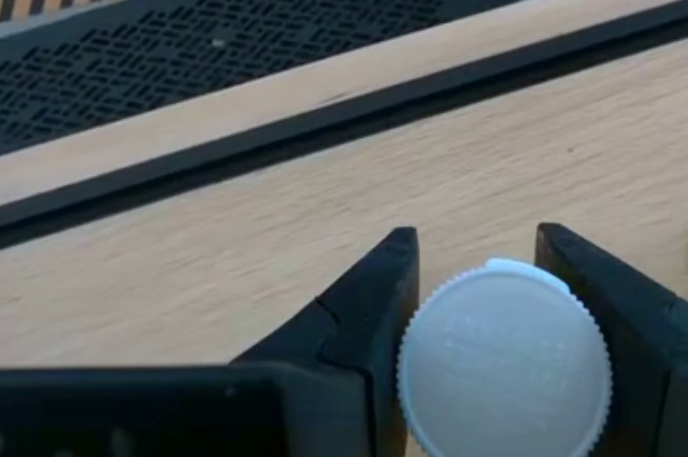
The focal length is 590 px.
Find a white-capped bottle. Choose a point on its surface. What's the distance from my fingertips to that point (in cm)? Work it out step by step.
Where the fingertips would meet: pixel (475, 253), depth ≈ 11.0 cm
White-capped bottle: pixel (501, 366), depth ≈ 6.9 cm
Forward = object depth − fingertip depth = 6.9 − 11.0 = -4.1 cm
Right of the fingertips ≈ -0.1 cm
Down from the fingertips ≈ 0.6 cm
Distance = √(forward² + right² + down²) = √((-4.1)² + (-0.1)² + 0.6²) = 4.1 cm
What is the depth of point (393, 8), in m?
0.51
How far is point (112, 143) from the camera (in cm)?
18.5
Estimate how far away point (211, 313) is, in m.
0.14
